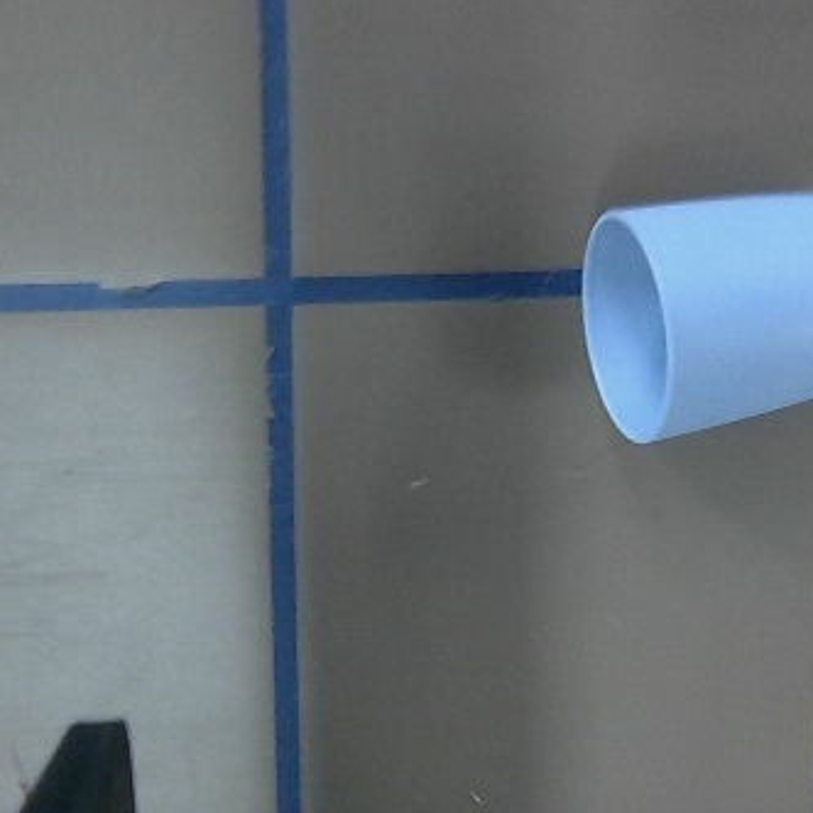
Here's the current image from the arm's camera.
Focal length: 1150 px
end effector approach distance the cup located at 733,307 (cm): 21.0
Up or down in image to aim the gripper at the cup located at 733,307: up
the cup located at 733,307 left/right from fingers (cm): 8.9 to the right
